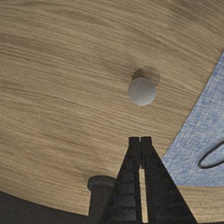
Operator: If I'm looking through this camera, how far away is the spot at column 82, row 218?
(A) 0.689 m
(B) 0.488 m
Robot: (A)
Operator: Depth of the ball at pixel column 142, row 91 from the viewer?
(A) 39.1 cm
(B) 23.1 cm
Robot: (B)
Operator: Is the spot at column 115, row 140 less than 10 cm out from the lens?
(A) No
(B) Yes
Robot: (A)
